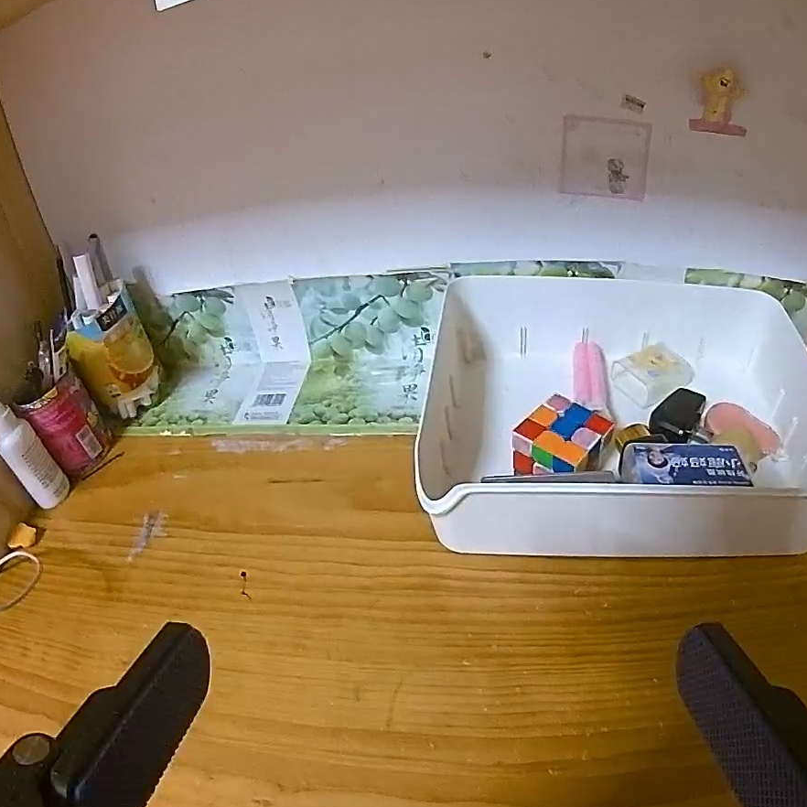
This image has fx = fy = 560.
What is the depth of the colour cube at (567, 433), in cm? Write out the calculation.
Real size: about 6.9 cm
Edges: (513, 435), (608, 432)
Apparent size = sqrt((608 - 513)^2 + (435 - 432)^2) = 95 px
Depth = focal length * real size / apparent size = 560 * 6.9 / 95 = 40.7 cm
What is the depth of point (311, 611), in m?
0.376
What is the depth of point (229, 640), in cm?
36.5
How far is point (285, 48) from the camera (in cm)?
33.7
